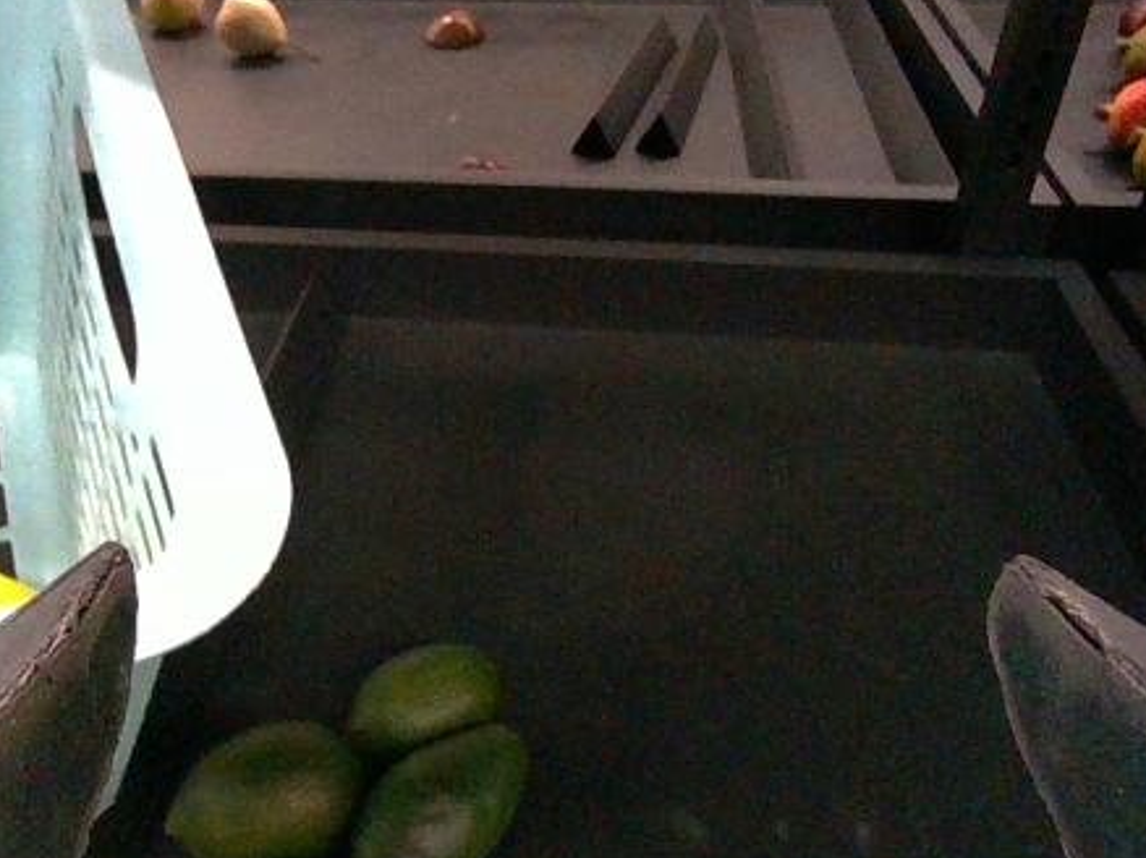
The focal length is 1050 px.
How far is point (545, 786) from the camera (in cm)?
51.4
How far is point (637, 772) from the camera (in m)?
0.521
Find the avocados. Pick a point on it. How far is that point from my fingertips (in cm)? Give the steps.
Where the fingertips would meet: pixel (559, 589), depth ~ 10.0 cm
Avocados: pixel (435, 809), depth ~ 45.7 cm
Forward = object depth - fingertip depth = 45.7 - 10.0 = 35.7 cm
Right of the fingertips ~ -2.6 cm
Down from the fingertips ~ 17.7 cm
Distance = sqrt(forward**2 + right**2 + down**2) = sqrt(35.7**2 + (-2.6)**2 + 17.7**2) = 39.9 cm
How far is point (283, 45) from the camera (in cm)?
136.7
